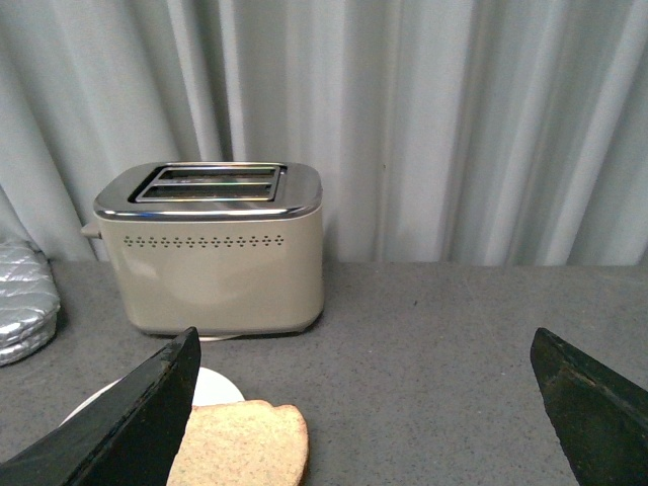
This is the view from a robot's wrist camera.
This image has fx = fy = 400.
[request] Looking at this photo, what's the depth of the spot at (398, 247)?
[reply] ~70 centimetres
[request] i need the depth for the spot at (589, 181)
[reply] ~59 centimetres
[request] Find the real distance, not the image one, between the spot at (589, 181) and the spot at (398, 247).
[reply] ~30 centimetres
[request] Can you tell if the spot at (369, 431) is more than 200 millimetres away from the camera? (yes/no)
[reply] Yes
